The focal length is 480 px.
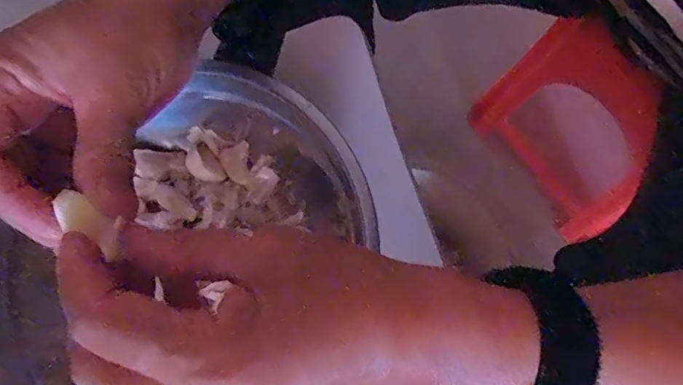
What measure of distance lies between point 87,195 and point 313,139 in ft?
0.462

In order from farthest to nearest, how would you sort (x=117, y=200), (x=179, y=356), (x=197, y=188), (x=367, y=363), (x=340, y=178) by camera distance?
(x=197, y=188) > (x=340, y=178) > (x=117, y=200) > (x=367, y=363) > (x=179, y=356)

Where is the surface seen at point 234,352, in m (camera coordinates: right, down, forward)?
(-0.031, 0.047, 0.142)

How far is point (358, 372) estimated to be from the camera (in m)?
0.163

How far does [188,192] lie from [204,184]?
0.46 inches

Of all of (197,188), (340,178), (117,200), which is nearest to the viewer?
(117,200)

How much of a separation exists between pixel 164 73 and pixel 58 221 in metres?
0.074

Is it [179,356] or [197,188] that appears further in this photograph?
[197,188]

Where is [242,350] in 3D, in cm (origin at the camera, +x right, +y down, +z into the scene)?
(-2.9, 4.7, 14.3)

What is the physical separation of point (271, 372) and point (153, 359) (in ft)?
0.114

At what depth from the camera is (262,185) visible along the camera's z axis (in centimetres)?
32.1

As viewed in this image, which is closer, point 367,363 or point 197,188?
point 367,363

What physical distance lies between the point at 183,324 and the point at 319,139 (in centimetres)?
16.5

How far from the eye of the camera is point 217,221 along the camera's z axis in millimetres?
314

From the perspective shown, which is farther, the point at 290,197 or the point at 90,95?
the point at 290,197

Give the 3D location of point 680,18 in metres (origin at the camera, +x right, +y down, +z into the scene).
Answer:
(0.163, -0.083, 0.231)

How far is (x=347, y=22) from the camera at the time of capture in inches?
13.97

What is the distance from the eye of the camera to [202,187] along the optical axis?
32.6 centimetres

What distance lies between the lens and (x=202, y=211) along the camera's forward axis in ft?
1.029

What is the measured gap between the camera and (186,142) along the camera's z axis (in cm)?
32.7

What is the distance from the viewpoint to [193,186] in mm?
328

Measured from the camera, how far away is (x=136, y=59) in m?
0.198

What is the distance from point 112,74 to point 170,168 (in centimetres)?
13.6
